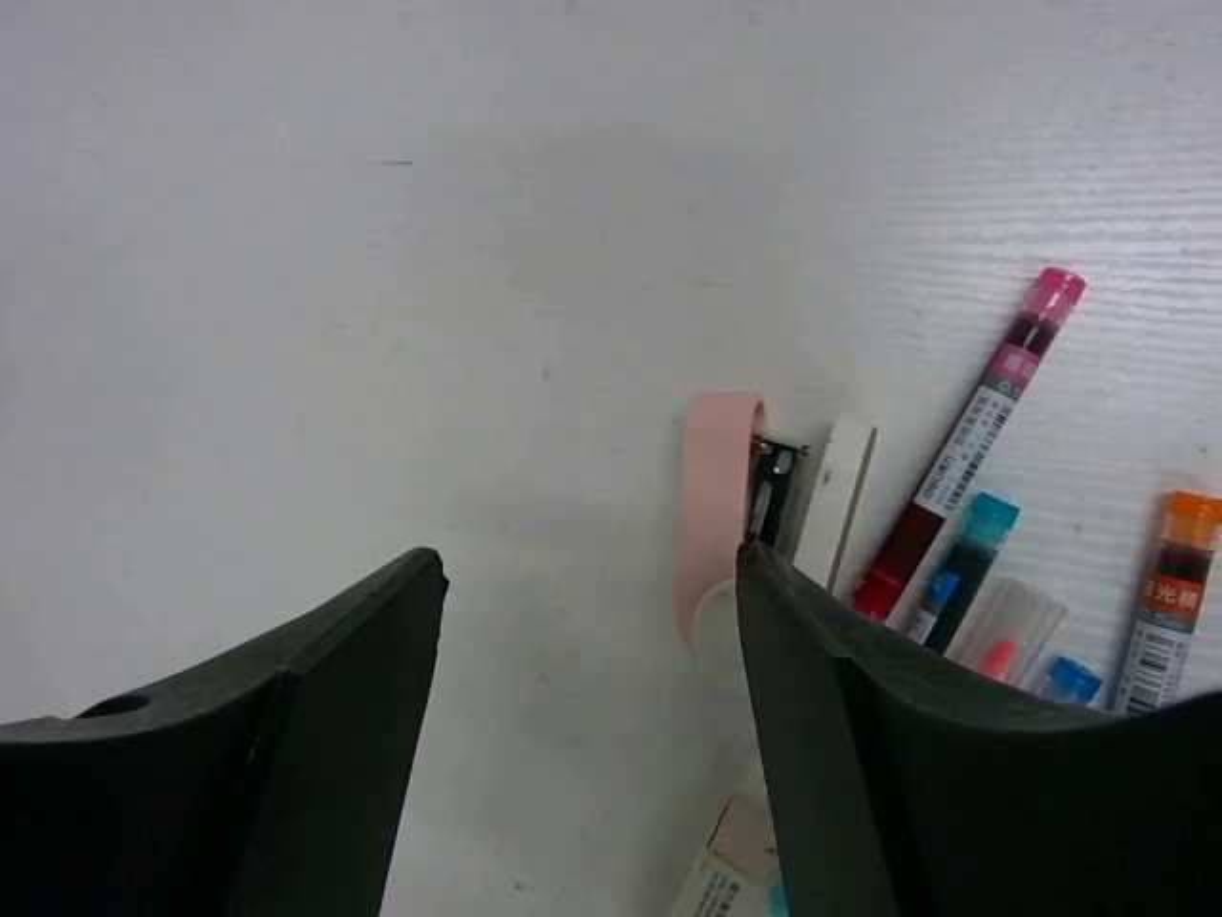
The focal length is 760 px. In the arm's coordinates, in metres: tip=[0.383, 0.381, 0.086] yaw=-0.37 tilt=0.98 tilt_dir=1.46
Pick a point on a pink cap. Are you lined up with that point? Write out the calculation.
Pink cap: at (1054, 295)
Where the gripper would land if it went straight down: (668, 548)
Error right in the image ≈ 0.090 m
Error up in the image ≈ 0.055 m
Image right, in the arm's axes = (cos(yaw), sin(yaw)) = (cos(-0.37), sin(-0.37)) = (0.932, -0.362)
Image up, in the arm's axes = (-sin(yaw), cos(yaw)) = (0.362, 0.932)
Move = error right × image right + error up × image up = 0.090 × (0.932, -0.362) + 0.055 × (0.362, 0.932) = (0.104, 0.019) m
Target = tip + move = (0.383, 0.381) + (0.104, 0.019) = (0.487, 0.400) m
Distance to move = √(0.104² + 0.019²) = 0.106 m
Lined up (within 0.02 m)? 0.106 ≥ 0.02, so no
